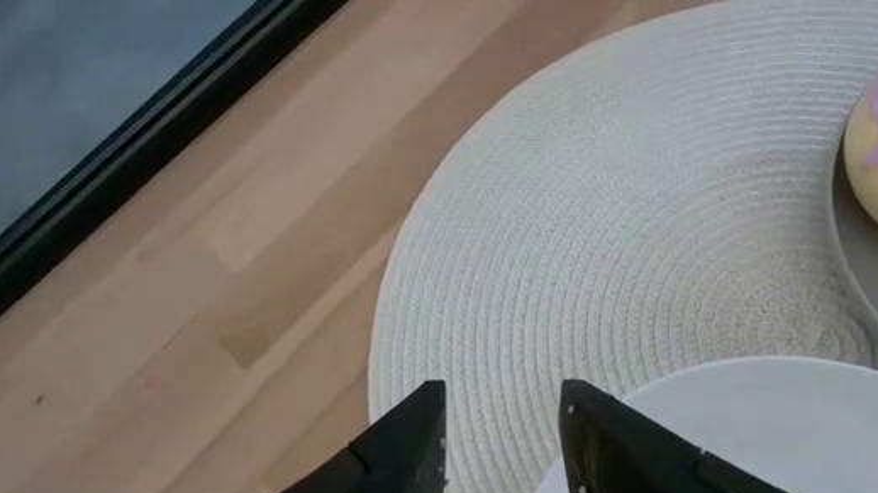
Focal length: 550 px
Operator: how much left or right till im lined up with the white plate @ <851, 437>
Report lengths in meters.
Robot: right by 0.141 m
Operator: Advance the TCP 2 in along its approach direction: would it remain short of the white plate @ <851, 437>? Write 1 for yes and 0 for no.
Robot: 1
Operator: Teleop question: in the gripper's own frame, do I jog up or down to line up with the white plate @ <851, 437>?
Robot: down
